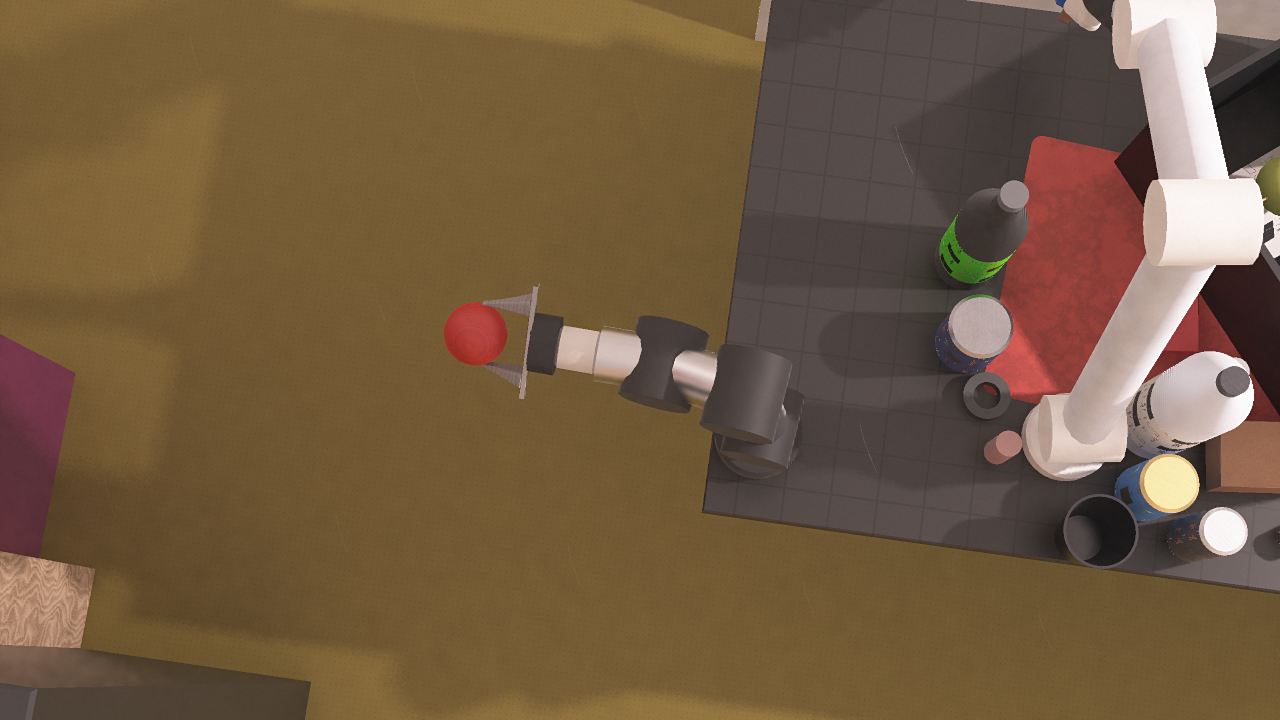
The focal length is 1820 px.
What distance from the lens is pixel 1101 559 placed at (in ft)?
6.82

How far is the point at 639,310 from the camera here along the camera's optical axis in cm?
279.9

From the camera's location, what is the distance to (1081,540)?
2121 millimetres

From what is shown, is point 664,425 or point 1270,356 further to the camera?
point 664,425

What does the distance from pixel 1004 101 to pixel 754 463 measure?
557 millimetres

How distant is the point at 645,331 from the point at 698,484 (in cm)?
88.7

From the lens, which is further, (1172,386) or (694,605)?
(694,605)

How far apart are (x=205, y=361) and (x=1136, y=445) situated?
142.2 cm

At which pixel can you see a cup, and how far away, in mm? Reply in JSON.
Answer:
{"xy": [1097, 532], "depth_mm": 2123}

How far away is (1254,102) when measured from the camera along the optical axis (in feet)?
7.25

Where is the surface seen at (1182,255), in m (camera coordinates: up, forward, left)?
(0.090, 1.572, -0.469)

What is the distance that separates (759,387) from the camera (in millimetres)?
1836

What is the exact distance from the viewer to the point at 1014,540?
212.6 cm

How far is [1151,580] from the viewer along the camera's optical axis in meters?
2.72

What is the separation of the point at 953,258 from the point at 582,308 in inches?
33.31

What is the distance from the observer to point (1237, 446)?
6.836 feet

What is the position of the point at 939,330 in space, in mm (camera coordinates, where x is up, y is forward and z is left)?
(35, 2133, -351)

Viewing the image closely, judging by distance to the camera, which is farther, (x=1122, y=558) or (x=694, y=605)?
(x=694, y=605)
